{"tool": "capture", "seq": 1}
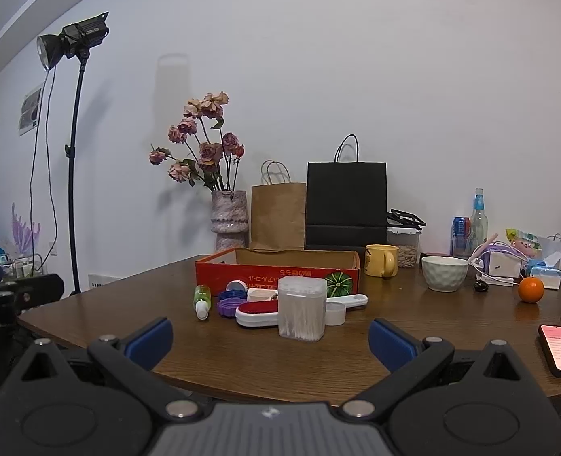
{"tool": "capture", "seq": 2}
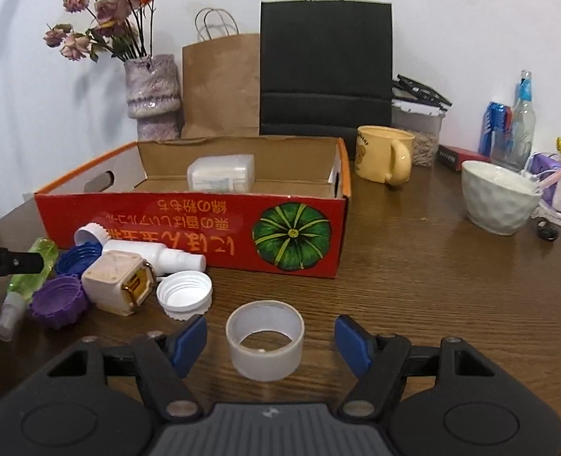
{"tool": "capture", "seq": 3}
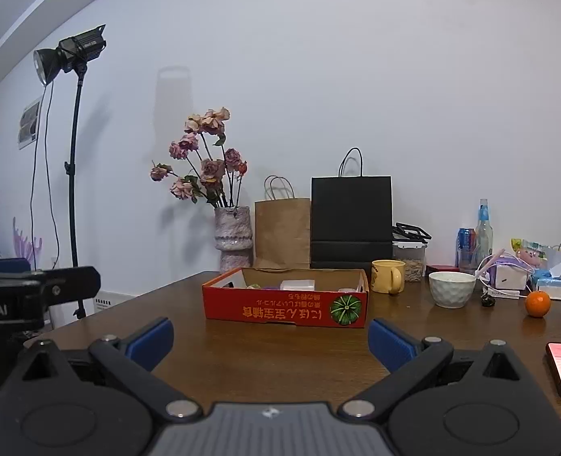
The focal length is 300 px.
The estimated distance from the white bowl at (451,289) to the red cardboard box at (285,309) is 36.7 cm.
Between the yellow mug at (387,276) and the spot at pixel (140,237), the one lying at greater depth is the spot at pixel (140,237).
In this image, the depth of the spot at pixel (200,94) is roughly 114.9 cm.
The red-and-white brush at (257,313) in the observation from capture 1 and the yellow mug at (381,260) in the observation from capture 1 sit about 44.1 cm from each other.
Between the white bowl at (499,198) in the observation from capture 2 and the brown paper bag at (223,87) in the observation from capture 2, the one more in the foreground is the white bowl.
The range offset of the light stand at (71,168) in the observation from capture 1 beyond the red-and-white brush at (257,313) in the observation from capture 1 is 51.2 cm.
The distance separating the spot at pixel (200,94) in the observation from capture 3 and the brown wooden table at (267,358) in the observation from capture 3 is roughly 109.7 cm.
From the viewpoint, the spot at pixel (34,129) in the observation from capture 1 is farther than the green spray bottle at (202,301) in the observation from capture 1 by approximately 103.8 cm.
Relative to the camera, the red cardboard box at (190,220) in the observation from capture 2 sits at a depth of 23.2 cm.
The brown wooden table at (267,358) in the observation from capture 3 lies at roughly 42.1 cm from the camera.
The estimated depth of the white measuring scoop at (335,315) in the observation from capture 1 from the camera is 45.0 cm.
